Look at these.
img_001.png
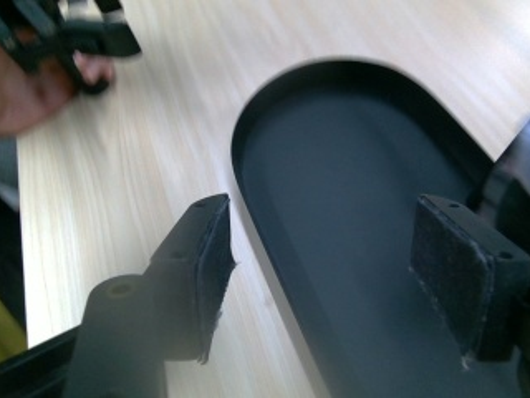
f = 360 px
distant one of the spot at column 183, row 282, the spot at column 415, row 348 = spot at column 415, row 348
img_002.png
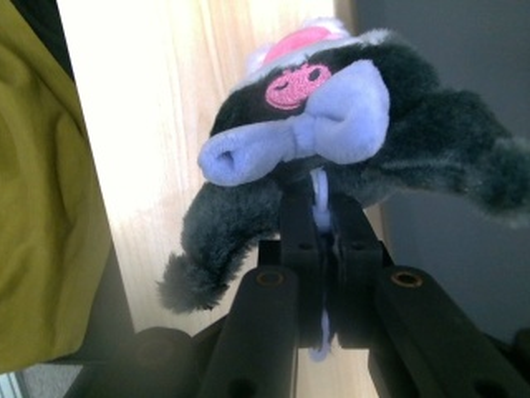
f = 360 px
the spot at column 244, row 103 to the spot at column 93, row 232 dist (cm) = 24
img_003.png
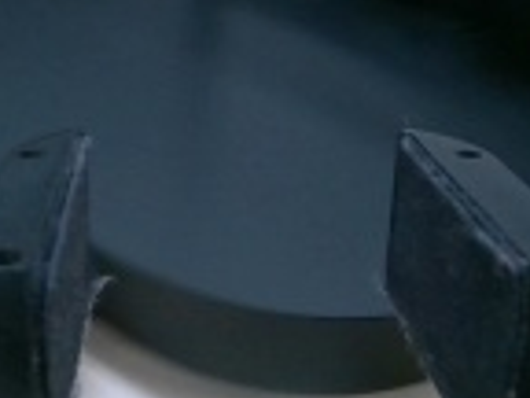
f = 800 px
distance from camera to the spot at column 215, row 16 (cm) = 25
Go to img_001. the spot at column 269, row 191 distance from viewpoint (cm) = 26
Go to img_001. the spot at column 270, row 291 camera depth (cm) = 23
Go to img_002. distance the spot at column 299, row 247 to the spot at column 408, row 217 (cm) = 14
